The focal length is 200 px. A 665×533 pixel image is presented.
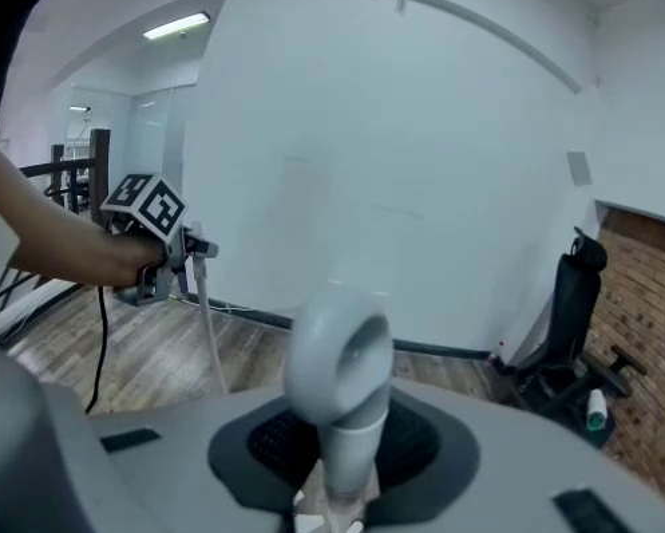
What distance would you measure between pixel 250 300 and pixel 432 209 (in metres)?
1.218

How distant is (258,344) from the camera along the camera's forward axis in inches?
45.40

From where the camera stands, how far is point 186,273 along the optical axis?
128.7 cm

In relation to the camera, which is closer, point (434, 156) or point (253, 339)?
point (434, 156)

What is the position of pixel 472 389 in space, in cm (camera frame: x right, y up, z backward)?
(91.7, -81.4, -102.7)

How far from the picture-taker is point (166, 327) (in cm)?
108.7

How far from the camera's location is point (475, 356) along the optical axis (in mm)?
1257

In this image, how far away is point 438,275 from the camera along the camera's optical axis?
42.49 inches

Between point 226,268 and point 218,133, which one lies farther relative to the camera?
point 226,268

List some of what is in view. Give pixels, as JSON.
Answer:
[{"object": "ring-ended broom handle", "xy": [339, 363]}]

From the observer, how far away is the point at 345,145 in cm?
90.4

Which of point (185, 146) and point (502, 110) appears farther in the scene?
point (185, 146)

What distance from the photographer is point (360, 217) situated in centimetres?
102.2

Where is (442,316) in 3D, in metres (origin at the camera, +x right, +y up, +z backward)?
(0.706, -0.325, -1.173)

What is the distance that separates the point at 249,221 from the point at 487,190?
1.323 meters

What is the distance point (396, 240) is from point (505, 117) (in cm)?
93.7

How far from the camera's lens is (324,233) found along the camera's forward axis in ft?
3.517

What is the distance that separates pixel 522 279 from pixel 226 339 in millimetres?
1946
